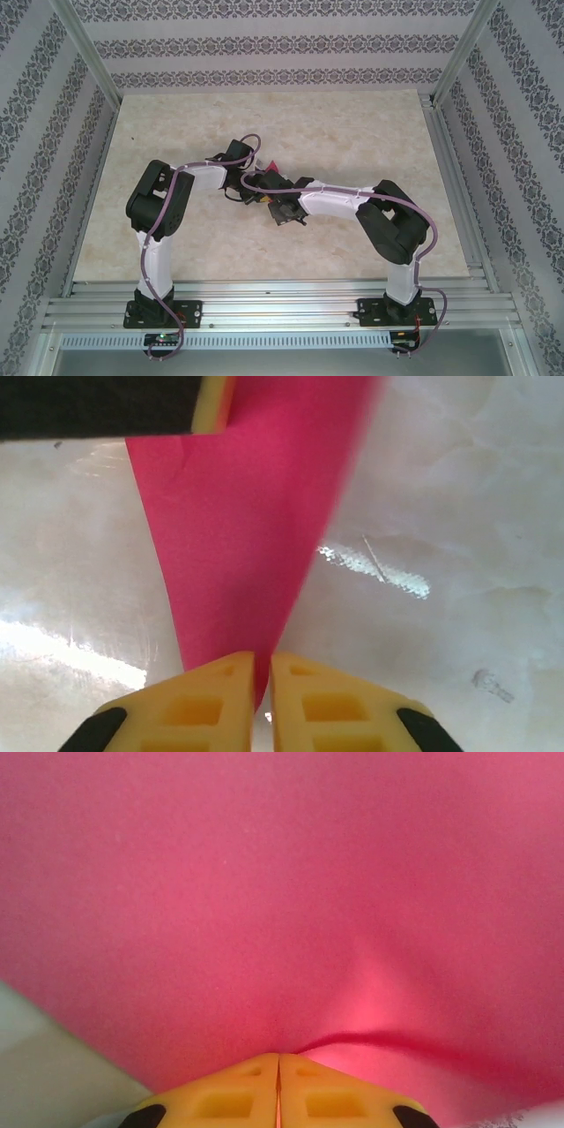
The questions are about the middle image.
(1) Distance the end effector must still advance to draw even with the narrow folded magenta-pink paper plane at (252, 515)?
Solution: 2.2 cm
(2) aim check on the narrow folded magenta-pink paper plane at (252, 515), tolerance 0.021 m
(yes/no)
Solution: no
